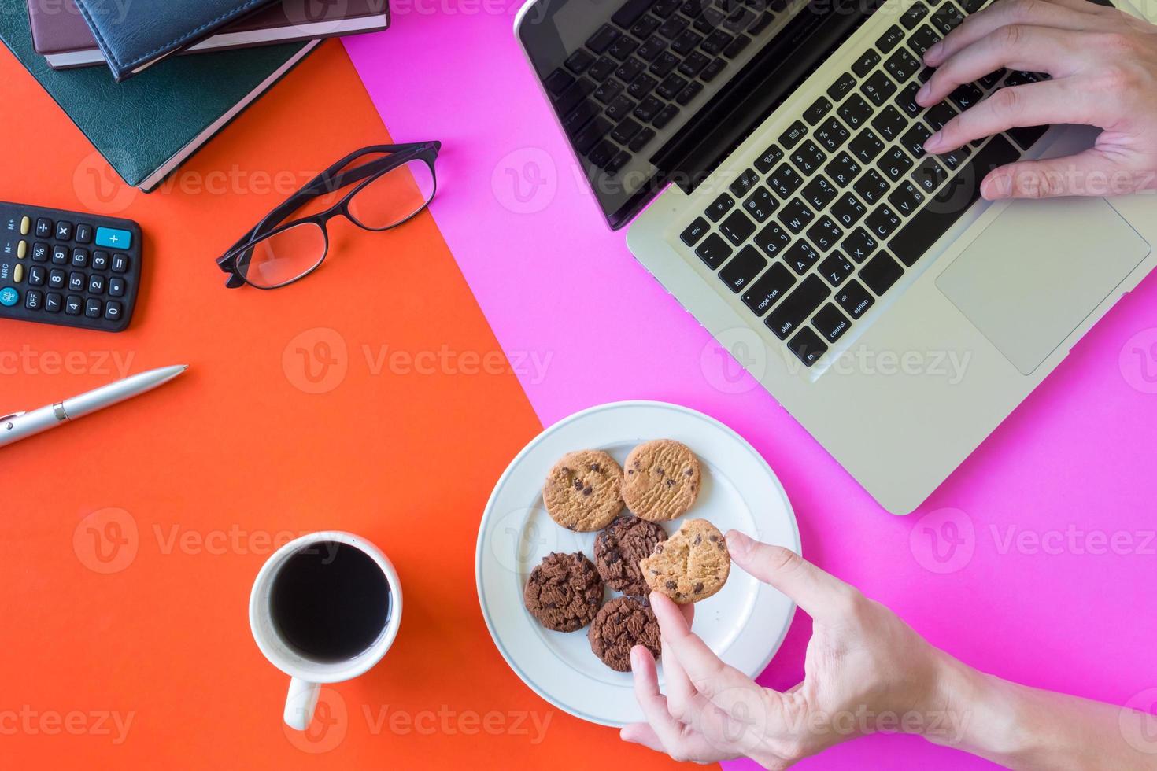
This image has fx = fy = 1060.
If I'm looking through this camera, how far away is the black keyboard key near x=950, y=202? No need to be exact. Reply in plain English.
556 millimetres.
What's the depth of the white coffee mug in this frame? No need to be exact. Reply in plain English.
529 millimetres from the camera.
What is the direct line distance between the chocolate chip cookie near x=689, y=563 and the white plate near x=538, y=536? No need to be exact. Reply in plain English.
Straight line: 80 millimetres.
For this image, determine the depth of the chocolate chip cookie near x=689, y=563. No need to be exact. Reply in plain English.
Looks like 540 millimetres.
distance camera the surface at x=1112, y=337
No need to be exact. Reply in plain English.
It's about 599 millimetres away.
How far away from the viewer does the eyeglasses sit? No need to be exact. Reply in plain English.
It's about 586 millimetres away.
Depth reading at the dark chocolate cookie near x=563, y=592? No need to be exact. Reply in plain English.
I'd say 548 millimetres.
